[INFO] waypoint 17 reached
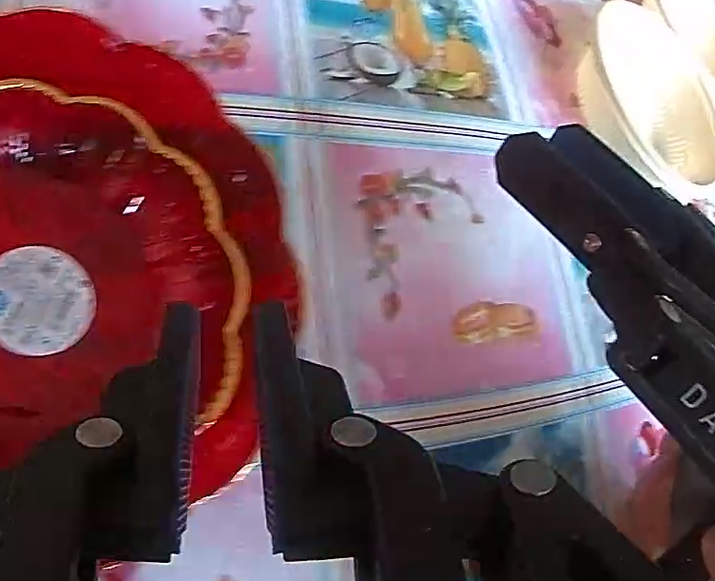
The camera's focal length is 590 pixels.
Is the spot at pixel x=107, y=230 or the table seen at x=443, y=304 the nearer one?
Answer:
The spot at pixel x=107, y=230
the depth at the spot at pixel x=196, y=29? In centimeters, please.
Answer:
Around 26.6 cm
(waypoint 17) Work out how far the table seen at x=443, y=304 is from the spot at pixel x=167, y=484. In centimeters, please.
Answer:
Around 21.6 cm
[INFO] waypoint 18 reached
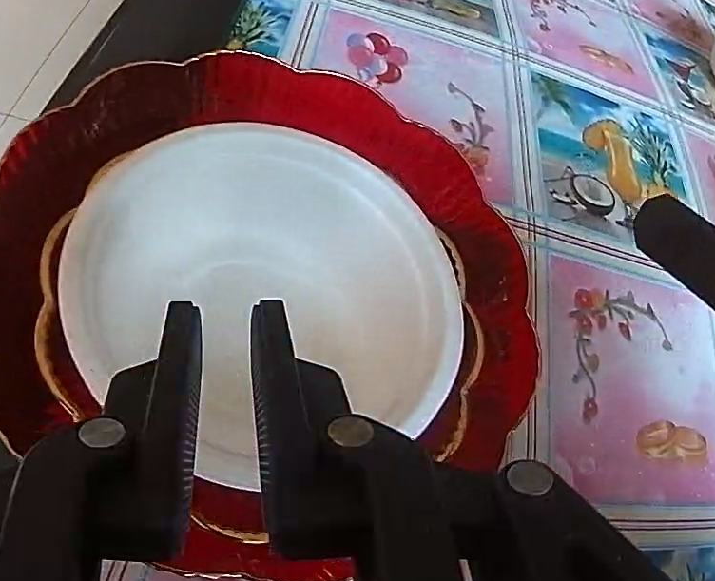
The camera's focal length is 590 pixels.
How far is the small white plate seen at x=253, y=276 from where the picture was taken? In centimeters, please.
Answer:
Around 19.3 cm
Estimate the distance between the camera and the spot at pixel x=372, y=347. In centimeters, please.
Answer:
Around 19.5 cm
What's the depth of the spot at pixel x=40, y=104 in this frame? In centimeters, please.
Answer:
Around 115.0 cm
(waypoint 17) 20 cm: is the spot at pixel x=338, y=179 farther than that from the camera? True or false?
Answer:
True
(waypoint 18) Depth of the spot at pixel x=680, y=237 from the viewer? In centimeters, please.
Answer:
Around 14.9 cm
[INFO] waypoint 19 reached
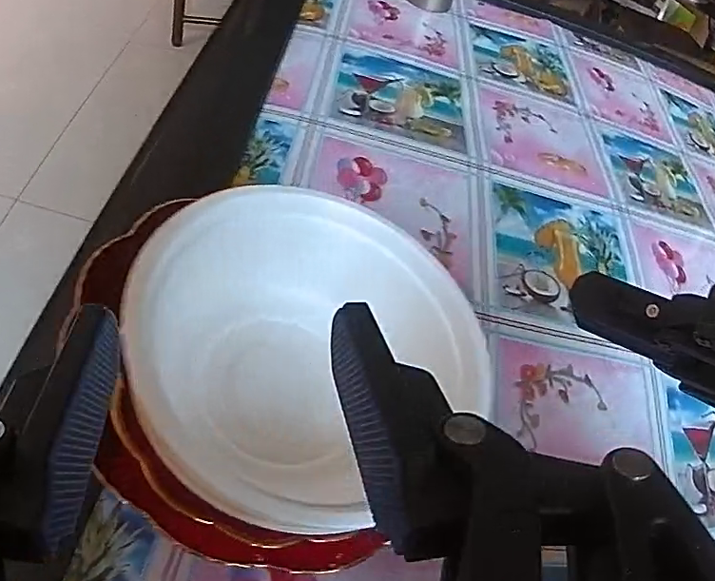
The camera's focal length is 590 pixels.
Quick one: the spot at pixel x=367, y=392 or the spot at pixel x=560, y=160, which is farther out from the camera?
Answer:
The spot at pixel x=560, y=160
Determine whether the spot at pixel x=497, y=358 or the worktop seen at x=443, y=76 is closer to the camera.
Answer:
The spot at pixel x=497, y=358
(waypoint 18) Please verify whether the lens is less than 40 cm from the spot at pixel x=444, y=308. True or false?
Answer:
True
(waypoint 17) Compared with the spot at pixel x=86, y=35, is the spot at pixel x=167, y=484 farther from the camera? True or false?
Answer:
False
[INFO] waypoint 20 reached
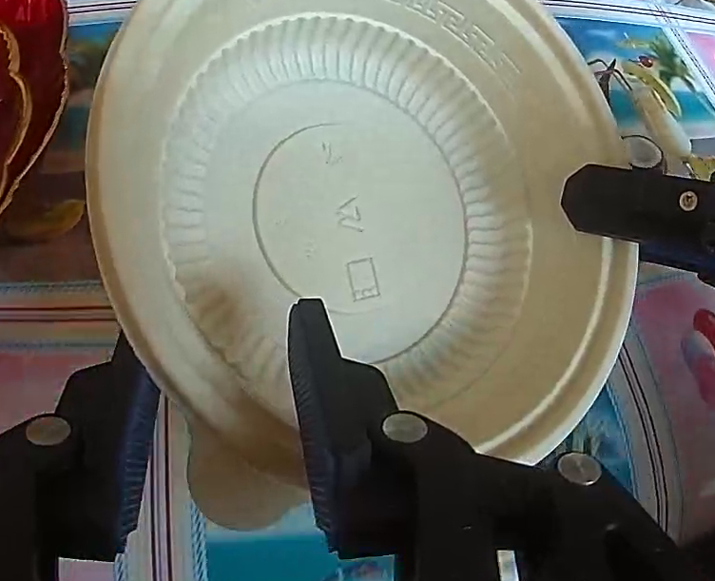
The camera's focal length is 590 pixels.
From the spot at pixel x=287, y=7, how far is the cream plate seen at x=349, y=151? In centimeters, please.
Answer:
Around 4.4 cm
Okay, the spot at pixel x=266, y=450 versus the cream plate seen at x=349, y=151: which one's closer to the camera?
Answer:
The spot at pixel x=266, y=450
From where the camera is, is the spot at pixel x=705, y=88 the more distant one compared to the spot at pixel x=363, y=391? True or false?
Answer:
True
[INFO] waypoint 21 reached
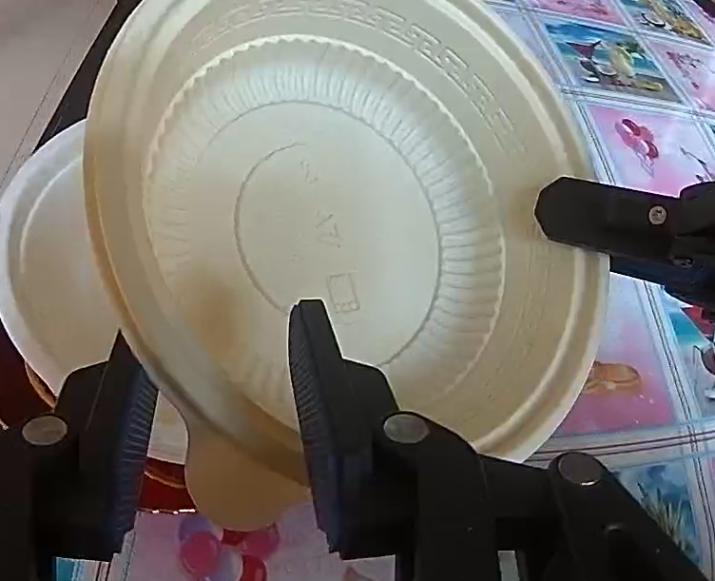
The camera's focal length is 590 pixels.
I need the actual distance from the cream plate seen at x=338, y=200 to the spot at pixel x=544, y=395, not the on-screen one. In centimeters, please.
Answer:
Around 8.1 cm
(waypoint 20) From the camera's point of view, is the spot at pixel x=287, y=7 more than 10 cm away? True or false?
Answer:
True
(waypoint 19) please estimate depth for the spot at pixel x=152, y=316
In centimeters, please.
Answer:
Around 19.8 cm
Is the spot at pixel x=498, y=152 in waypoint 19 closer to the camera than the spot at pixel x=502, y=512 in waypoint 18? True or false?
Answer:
False
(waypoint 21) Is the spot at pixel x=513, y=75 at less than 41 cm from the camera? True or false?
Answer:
True
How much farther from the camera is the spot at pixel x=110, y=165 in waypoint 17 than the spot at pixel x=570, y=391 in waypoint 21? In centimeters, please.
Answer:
5.9 cm
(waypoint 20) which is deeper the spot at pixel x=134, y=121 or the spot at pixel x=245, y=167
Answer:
The spot at pixel x=245, y=167
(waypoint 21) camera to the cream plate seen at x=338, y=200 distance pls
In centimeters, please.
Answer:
Around 16.7 cm
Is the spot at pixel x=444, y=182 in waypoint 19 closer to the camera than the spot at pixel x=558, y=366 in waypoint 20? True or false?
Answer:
False
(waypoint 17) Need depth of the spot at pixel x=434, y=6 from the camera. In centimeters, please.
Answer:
Around 33.8 cm
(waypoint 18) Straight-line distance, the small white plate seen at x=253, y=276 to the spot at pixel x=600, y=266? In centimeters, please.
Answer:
Around 20.3 cm
